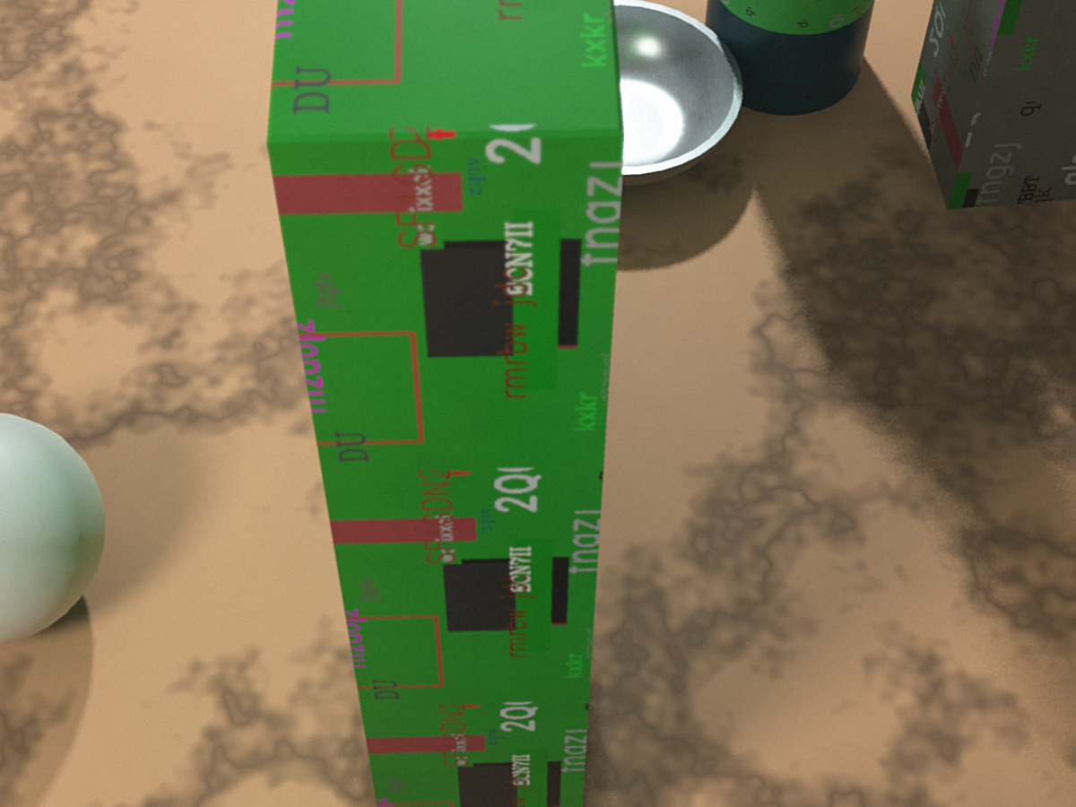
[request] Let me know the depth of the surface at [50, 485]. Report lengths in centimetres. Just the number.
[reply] 50.3
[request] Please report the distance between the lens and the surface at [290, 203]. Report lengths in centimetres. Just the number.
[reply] 27.5
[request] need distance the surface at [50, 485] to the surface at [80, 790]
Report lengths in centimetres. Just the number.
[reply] 8.7
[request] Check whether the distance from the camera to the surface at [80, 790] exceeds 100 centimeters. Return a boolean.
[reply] False
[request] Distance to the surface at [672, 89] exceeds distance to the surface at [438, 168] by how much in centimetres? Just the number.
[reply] 39.7
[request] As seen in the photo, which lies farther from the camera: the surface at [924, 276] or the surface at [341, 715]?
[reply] surface at [924, 276]
